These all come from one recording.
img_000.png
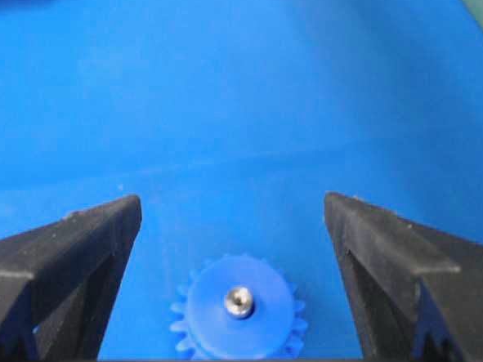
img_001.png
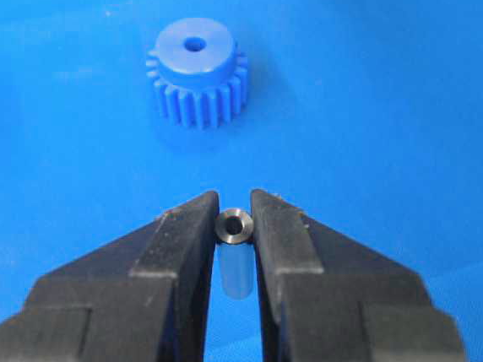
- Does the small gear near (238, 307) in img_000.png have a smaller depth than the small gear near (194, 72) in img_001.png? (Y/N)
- Y
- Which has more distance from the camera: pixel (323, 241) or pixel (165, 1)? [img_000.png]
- pixel (165, 1)
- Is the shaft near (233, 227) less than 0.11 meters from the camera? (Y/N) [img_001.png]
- N
